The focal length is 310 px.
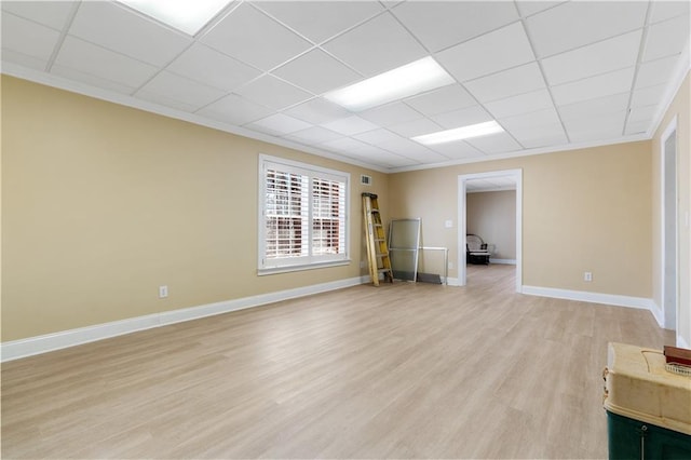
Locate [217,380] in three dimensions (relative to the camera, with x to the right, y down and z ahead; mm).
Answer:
(-940, 1106, 2260)

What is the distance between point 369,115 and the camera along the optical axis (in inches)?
148

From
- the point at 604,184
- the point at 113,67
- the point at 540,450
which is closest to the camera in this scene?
the point at 540,450

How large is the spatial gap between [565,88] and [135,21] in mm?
3678

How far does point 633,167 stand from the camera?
14.9ft

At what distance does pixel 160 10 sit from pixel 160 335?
289cm

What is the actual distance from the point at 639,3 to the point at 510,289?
4.77m

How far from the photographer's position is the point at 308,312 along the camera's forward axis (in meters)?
4.12

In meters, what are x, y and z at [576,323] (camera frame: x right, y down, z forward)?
(2.76, 1.12, 3.68)

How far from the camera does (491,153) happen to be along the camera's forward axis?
5598 millimetres

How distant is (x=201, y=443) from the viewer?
159 cm

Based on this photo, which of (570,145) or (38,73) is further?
(570,145)

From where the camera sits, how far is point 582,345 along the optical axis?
2.98 metres

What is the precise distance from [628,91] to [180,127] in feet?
15.9

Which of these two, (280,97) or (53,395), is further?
(280,97)

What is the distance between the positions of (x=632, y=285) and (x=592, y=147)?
7.10 ft

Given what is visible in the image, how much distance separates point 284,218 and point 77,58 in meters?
2.93

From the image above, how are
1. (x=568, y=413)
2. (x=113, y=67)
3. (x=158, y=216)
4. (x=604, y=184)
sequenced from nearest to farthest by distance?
(x=568, y=413)
(x=113, y=67)
(x=158, y=216)
(x=604, y=184)

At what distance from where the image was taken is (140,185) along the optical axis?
3.38 m

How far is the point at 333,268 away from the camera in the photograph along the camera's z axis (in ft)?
18.9

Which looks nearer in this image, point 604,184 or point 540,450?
point 540,450

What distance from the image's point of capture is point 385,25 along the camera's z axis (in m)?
2.11

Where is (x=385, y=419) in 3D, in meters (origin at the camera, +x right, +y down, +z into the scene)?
(0.24, 1.11, 1.80)
